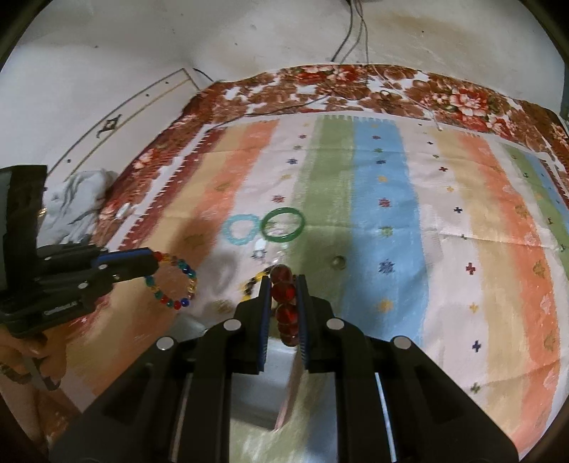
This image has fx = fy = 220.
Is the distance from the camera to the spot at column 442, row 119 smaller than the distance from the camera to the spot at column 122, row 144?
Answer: Yes
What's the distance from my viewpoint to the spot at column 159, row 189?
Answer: About 52.4 cm
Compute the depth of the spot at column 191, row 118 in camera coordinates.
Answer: About 80.4 cm
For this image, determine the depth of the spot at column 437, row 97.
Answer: About 54.3 cm
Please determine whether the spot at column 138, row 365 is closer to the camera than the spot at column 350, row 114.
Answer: Yes
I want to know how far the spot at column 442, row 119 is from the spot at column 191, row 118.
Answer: About 97.3 cm
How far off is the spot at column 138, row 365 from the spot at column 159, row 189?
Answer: About 58.0 cm
